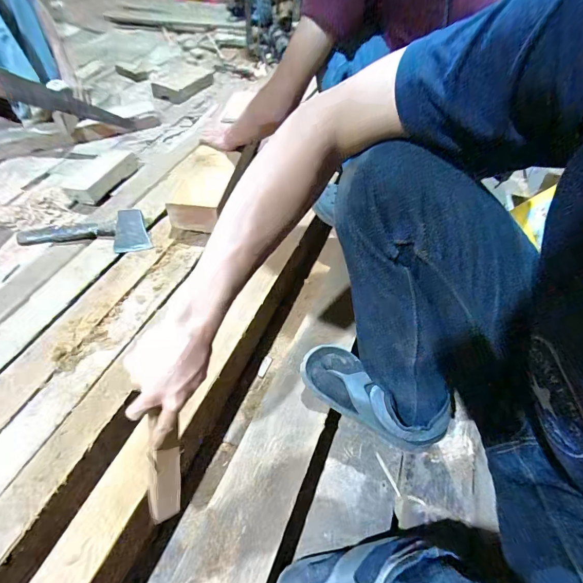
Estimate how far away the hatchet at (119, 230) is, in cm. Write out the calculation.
Edges: (17, 244), (143, 218)
Physical size ≈ 28.9 cm
Apparent size = sqrt((143 - 17)^2 + (244 - 218)^2) = 129 px
Focal length ≈ 330 px
Depth = focal length * physical size / apparent size = 330 * 28.9 / 129 = 73.9 cm
